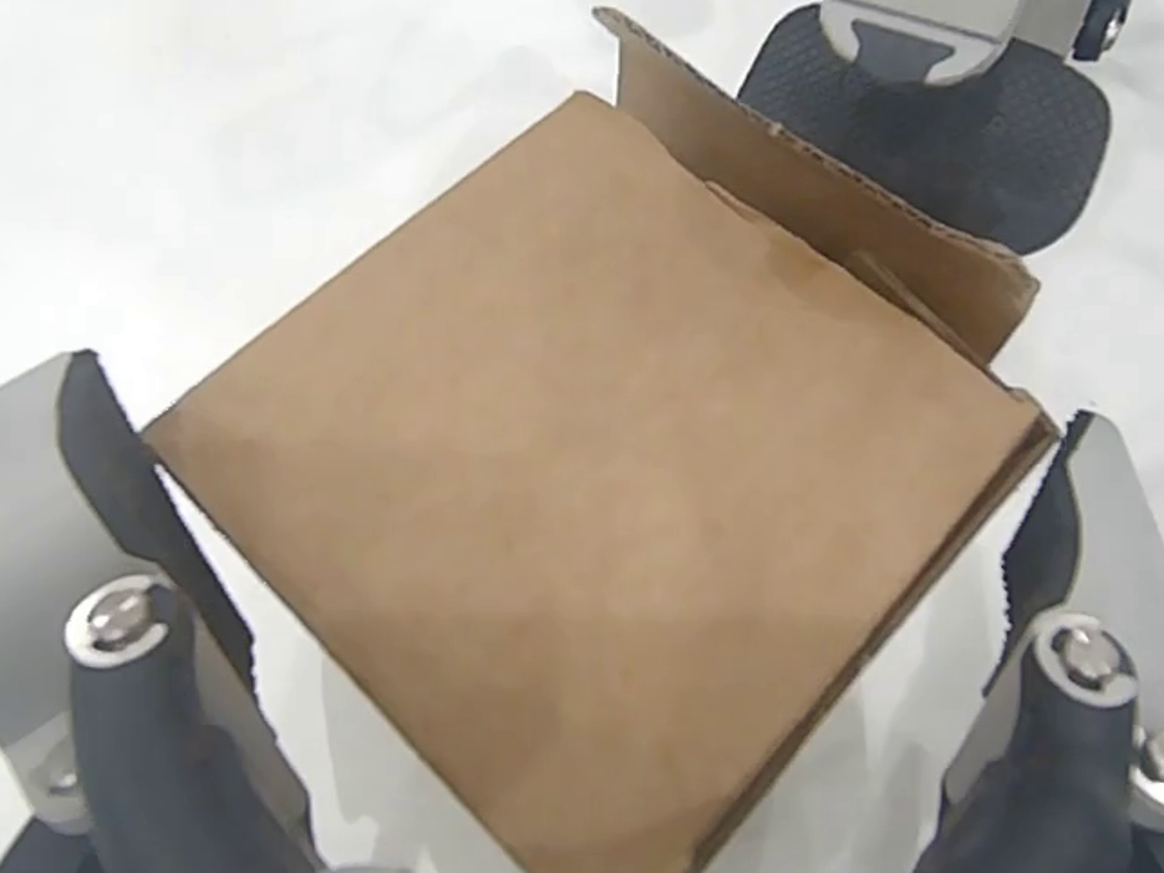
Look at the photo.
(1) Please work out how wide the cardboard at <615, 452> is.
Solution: 9.2 centimetres.
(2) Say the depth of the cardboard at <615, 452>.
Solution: 10.5 centimetres.
